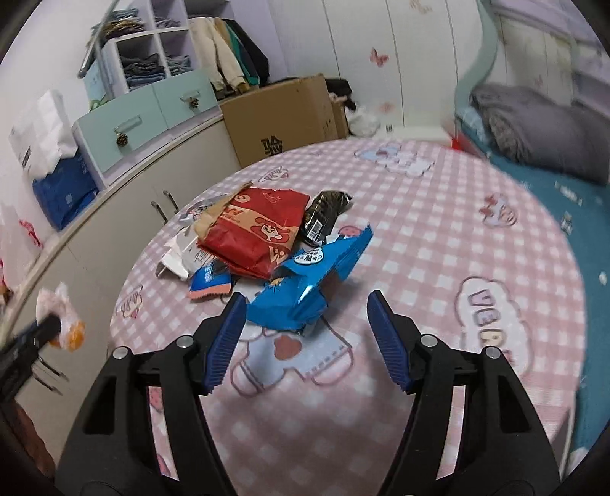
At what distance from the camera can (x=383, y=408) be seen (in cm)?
10.7

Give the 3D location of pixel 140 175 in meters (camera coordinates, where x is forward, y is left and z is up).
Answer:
(0.658, 0.582, 0.209)

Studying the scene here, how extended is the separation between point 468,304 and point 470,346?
0.035 m

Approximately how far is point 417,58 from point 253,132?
114.3 centimetres

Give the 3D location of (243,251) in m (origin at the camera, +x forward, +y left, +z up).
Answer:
(0.186, 0.051, -0.013)

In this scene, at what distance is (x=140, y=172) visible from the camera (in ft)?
2.149

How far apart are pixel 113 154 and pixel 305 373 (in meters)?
0.933

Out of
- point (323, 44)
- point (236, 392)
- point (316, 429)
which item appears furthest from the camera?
point (323, 44)

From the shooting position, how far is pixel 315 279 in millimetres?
129

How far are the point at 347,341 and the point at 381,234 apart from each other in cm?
11.3

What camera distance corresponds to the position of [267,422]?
0.113m

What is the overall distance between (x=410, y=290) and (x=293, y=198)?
0.152 metres

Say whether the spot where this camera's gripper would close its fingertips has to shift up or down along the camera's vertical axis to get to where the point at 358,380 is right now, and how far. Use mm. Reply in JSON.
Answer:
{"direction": "down", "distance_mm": 55}

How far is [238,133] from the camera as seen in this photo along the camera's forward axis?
1.036 m

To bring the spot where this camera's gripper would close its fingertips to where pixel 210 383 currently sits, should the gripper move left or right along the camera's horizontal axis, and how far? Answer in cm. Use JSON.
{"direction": "left", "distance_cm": 3.4}

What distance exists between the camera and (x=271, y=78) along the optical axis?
1333 millimetres

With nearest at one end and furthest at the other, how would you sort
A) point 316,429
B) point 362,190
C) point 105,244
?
point 316,429, point 362,190, point 105,244

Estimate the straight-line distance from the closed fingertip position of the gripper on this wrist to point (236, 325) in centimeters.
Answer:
4.5

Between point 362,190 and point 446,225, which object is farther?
point 362,190

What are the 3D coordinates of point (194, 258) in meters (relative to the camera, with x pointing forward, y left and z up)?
(0.237, 0.123, -0.025)

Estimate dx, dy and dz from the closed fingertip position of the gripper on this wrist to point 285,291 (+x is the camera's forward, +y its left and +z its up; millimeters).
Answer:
(22, 15, 0)

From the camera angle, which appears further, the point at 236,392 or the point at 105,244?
the point at 105,244

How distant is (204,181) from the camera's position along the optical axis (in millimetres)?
958

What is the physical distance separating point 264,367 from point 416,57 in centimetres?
168.1

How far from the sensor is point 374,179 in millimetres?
303

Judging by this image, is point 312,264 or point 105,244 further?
point 105,244

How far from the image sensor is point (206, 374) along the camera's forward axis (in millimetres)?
64
